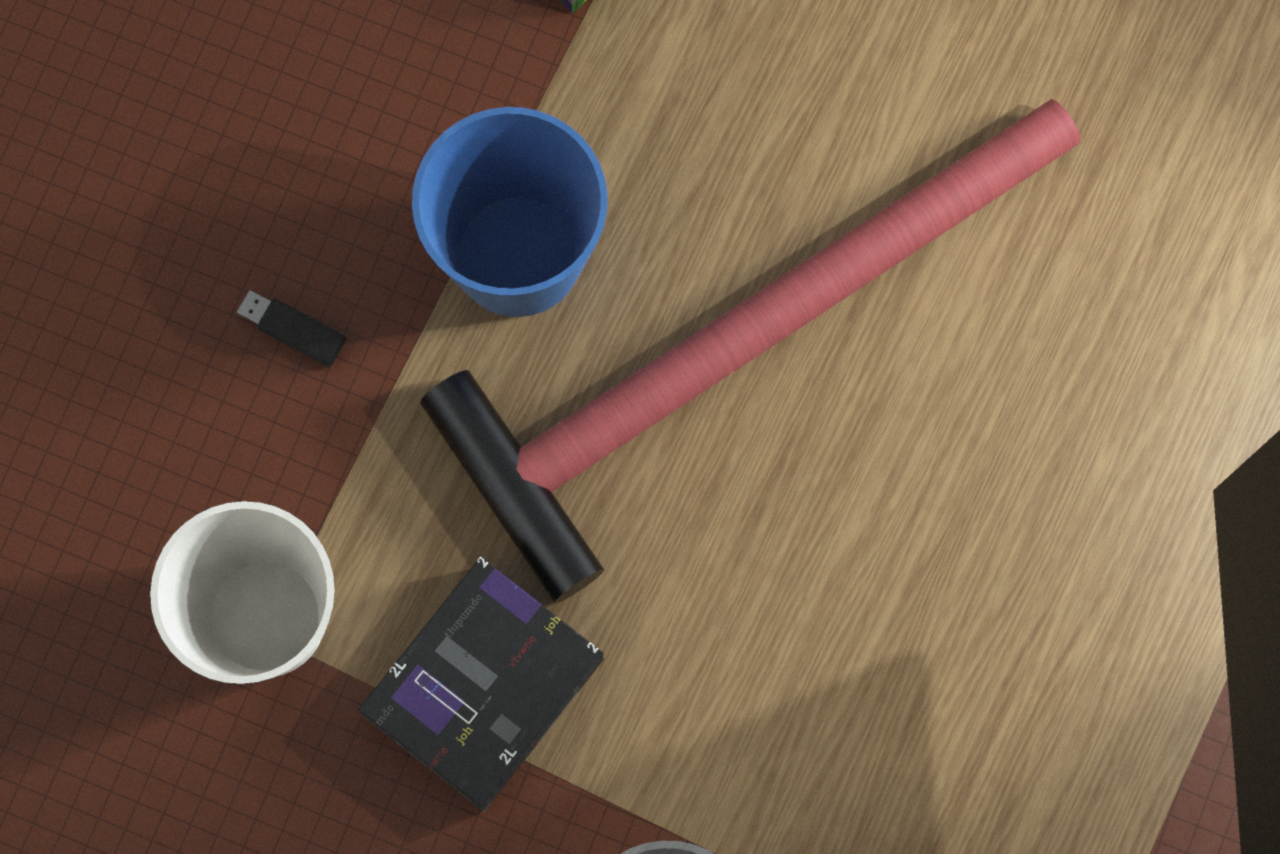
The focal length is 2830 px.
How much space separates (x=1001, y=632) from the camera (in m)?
1.28

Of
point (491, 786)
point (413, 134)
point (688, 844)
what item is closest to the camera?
point (688, 844)

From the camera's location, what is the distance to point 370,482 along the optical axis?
1289 millimetres

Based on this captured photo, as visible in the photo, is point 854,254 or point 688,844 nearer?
point 688,844

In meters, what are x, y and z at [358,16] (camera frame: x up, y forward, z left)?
(0.194, 1.336, 0.133)

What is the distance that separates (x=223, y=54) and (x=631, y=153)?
198mm

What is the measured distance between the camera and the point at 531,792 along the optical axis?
1.26 meters

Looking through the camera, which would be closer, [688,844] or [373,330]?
[688,844]

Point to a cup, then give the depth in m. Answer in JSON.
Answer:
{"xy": [242, 592], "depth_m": 1.275}

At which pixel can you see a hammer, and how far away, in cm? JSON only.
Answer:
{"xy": [714, 352], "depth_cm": 127.6}

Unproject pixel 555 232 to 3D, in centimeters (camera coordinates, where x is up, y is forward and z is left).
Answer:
(9.0, 131.0, 3.9)

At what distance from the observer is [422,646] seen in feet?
4.09

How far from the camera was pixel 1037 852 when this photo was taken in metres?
1.26

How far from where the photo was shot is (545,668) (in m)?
1.25

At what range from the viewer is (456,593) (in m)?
1.25

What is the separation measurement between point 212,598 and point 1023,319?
39.1cm

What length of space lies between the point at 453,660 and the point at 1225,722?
1.136 ft

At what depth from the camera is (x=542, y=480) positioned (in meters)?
1.27

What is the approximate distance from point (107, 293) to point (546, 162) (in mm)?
215
